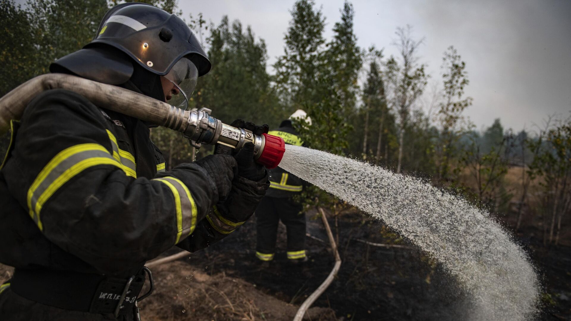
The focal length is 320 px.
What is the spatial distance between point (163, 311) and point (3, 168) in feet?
9.10

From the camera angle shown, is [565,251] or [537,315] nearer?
[537,315]

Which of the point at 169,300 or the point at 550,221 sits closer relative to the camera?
the point at 169,300

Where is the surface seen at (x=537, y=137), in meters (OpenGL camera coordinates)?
(5.90, 0.53, -7.47)

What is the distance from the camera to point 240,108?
11617mm

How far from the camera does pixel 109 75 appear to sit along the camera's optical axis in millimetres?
1406

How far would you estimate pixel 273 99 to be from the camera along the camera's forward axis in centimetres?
1329

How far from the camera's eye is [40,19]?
20.3 ft

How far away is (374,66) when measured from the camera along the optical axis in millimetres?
13977

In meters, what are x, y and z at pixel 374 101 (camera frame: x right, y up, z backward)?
(4.17, 2.78, -14.98)

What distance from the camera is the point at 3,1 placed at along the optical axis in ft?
16.3

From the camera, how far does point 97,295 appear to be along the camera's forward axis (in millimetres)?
1344

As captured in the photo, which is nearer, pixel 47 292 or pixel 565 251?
pixel 47 292

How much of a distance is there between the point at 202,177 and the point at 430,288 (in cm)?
440

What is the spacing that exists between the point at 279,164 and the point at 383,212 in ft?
3.54

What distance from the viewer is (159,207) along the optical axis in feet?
3.76

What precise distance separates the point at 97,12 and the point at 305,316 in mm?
7269

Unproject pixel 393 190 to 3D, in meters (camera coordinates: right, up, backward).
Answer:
(0.98, -0.27, -2.89)

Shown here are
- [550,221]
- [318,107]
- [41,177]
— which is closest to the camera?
[41,177]

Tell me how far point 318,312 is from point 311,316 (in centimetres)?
13

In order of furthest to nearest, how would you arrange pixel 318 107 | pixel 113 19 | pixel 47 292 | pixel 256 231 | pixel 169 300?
pixel 256 231 → pixel 318 107 → pixel 169 300 → pixel 113 19 → pixel 47 292

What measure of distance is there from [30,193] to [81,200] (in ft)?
0.65

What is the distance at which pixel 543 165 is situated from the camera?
7172 millimetres
